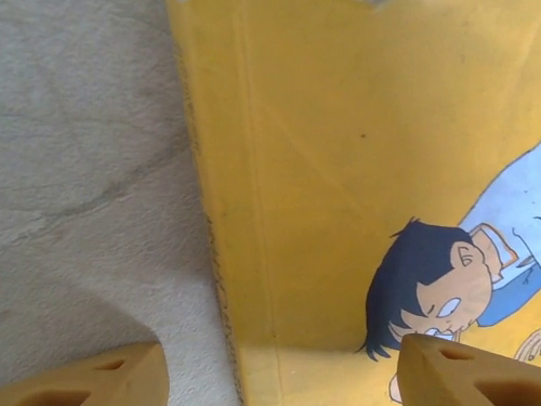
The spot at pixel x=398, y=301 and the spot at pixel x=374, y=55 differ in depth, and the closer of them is the spot at pixel x=374, y=55.
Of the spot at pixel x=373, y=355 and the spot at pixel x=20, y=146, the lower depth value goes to the spot at pixel x=20, y=146.
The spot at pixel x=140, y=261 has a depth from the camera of 0.079 m.
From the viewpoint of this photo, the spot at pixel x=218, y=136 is 0.071 m away.
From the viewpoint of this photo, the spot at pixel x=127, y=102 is 0.067 m away.
